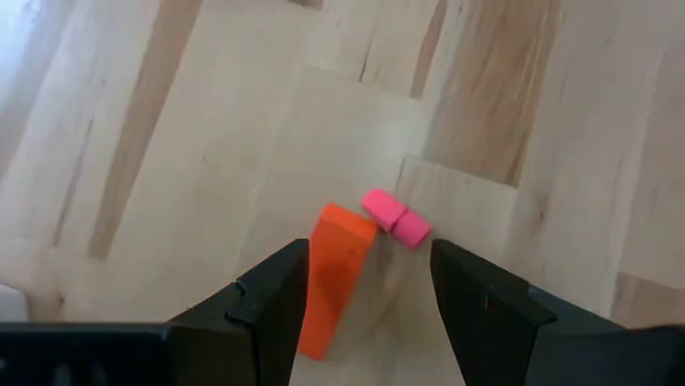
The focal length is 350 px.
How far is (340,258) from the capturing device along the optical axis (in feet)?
0.382

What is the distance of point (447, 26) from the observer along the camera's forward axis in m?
0.132

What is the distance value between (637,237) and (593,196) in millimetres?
21

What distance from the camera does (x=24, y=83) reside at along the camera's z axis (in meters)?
0.125

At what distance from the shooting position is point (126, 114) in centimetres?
12.5

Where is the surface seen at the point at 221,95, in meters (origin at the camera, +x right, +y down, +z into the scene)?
(-0.045, -0.037, 0.127)

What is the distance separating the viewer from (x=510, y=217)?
4.92 inches

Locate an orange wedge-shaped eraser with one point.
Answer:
[335, 277]

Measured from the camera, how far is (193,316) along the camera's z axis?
60 millimetres

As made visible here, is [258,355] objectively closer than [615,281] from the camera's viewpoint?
Yes

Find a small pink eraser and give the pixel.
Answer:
[395, 218]

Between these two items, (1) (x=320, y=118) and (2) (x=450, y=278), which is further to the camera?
(1) (x=320, y=118)

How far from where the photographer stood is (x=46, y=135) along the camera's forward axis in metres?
0.123

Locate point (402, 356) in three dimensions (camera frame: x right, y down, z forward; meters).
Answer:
(0.020, 0.055, 0.119)

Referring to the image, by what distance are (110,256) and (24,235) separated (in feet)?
0.102

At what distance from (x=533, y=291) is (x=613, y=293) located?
80mm

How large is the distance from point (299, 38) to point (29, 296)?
131 mm

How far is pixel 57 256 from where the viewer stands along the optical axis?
11.9cm
